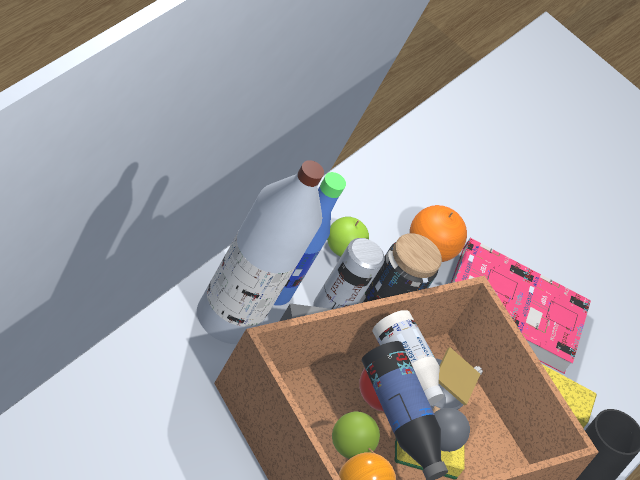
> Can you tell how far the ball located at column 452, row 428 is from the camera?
That's 2.86 metres.
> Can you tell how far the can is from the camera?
That's 2.98 metres.
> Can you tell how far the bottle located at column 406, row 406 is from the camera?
That's 2.82 metres.
